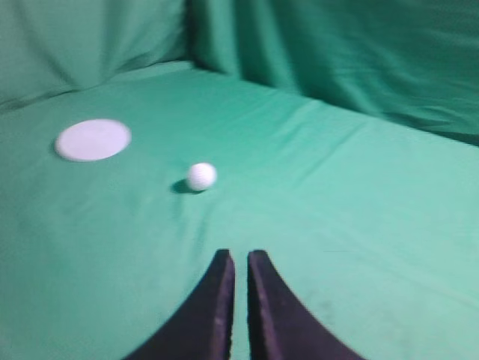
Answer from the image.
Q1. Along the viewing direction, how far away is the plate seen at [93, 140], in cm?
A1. I'd say 67.4 cm.

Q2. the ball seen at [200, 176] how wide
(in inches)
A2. The ball seen at [200, 176]: about 1.7 in.

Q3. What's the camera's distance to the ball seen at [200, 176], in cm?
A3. Somewhere near 53.6 cm.

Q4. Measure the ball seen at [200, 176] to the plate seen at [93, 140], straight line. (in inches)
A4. Around 10.2 in.

